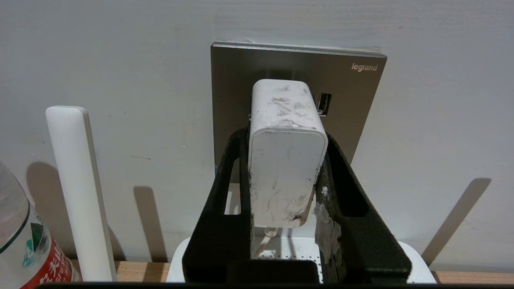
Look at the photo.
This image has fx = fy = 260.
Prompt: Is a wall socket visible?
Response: Yep

